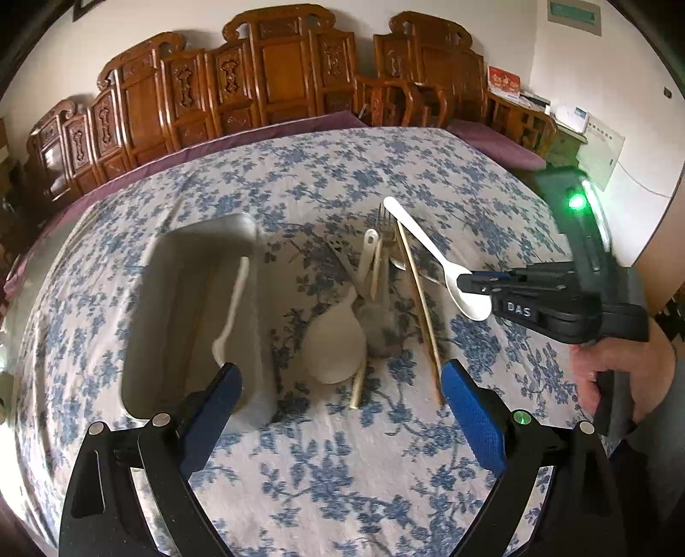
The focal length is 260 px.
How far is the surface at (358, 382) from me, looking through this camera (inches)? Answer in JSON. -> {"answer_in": 7.9}
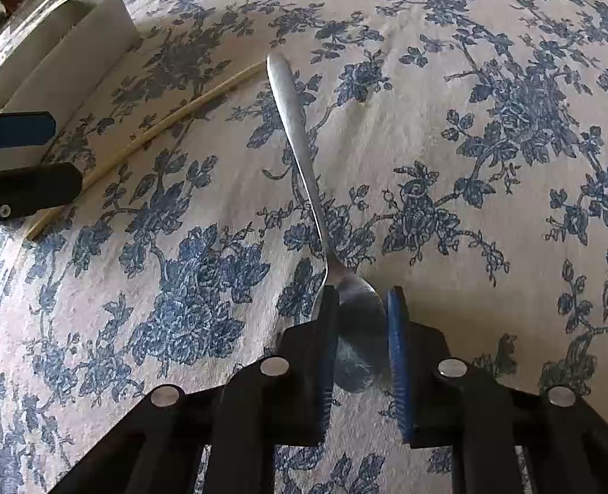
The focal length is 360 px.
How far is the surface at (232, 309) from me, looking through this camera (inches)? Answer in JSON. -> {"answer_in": 5.6}
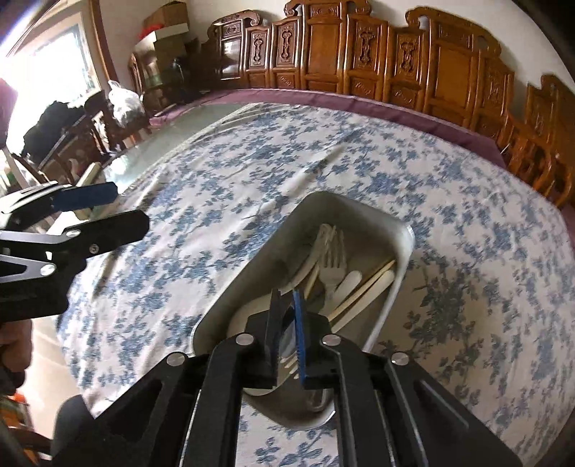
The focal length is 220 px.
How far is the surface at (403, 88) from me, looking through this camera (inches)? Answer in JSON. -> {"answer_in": 31.4}
